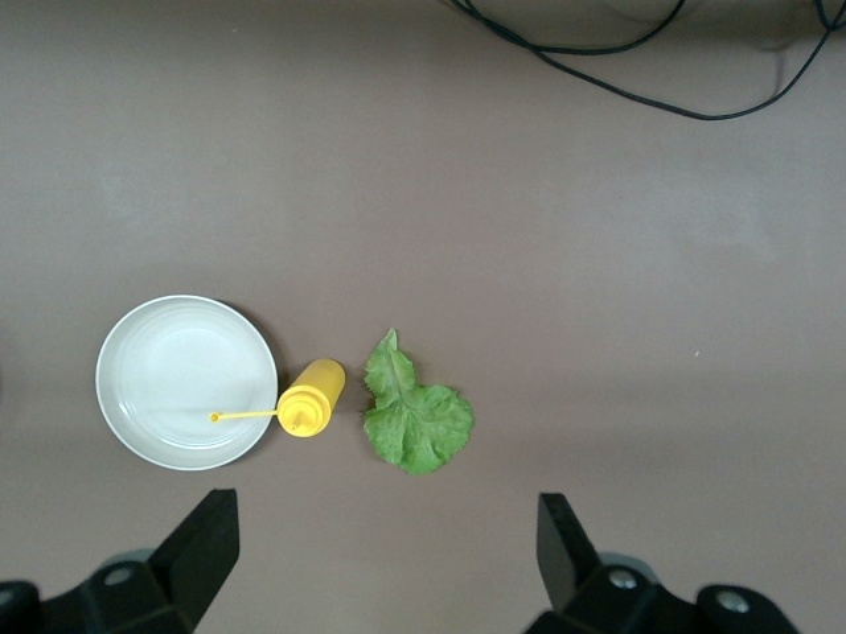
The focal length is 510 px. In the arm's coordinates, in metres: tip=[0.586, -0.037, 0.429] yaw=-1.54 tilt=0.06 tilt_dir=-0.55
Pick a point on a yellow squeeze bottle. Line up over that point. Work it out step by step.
Yellow squeeze bottle: at (307, 403)
Where the gripper would land: (401, 346)
Error right in the image: about -0.081 m
Error up in the image: about -0.031 m
Image right, in the arm's axes = (cos(yaw), sin(yaw)) = (cos(-1.54), sin(-1.54)) = (0.031, -1.000)
Image up, in the arm's axes = (-sin(yaw), cos(yaw)) = (1.000, 0.031)
Move = error right * image right + error up * image up = -0.081 * (0.031, -1.000) + (-0.031) * (1.000, 0.031) = (-0.034, 0.080) m
New position = tip + move = (0.586, -0.037) + (-0.034, 0.080) = (0.552, 0.043) m
Distance to move = sqrt((-0.034)^2 + 0.080^2) = 0.087 m
Lined up to begin with (within 0.02 m)? 0.087 >= 0.02, so no
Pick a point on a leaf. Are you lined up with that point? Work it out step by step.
Leaf: at (418, 425)
Where the gripper would land: (401, 346)
Error right in the image: about 0.017 m
Error up in the image: about -0.092 m
Image right, in the arm's axes = (cos(yaw), sin(yaw)) = (cos(-1.54), sin(-1.54)) = (0.031, -1.000)
Image up, in the arm's axes = (-sin(yaw), cos(yaw)) = (1.000, 0.031)
Move = error right * image right + error up * image up = 0.017 * (0.031, -1.000) + (-0.092) * (1.000, 0.031) = (-0.091, -0.020) m
New position = tip + move = (0.586, -0.037) + (-0.091, -0.020) = (0.495, -0.057) m
Distance to move = sqrt((-0.091)^2 + (-0.020)^2) = 0.093 m
Lined up (within 0.02 m)? 0.093 >= 0.02, so no
